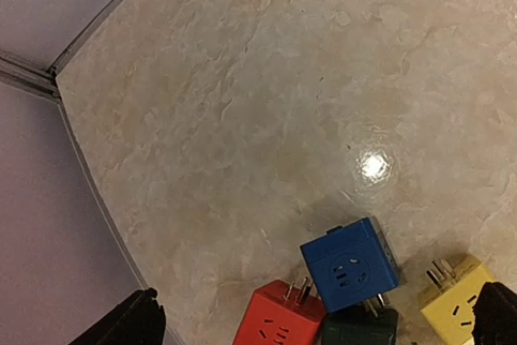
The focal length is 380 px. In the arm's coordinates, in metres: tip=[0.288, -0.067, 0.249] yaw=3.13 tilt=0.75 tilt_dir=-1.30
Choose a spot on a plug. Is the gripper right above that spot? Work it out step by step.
Plug: pixel (276, 333)
Going straight down, the gripper lands at: (378, 253)
Error right in the picture ≈ -0.082 m
Error up in the picture ≈ -0.066 m
Picture right, in the arm's axes = (cos(yaw), sin(yaw)) = (cos(3.13), sin(3.13)) = (-1.000, 0.012)
Picture up, in the arm's axes = (-sin(yaw), cos(yaw)) = (-0.012, -1.000)
Move = error right · picture right + error up · picture up = -0.082 · (-1.000, 0.012) + (-0.066) · (-0.012, -1.000) = (0.083, 0.065) m
Goal = tip + move = (0.288, -0.067) + (0.083, 0.065) = (0.371, -0.002) m
Distance to move = √(0.083² + 0.065²) = 0.105 m
Lined up (within 0.02 m)? 0.105 ≥ 0.02, so no
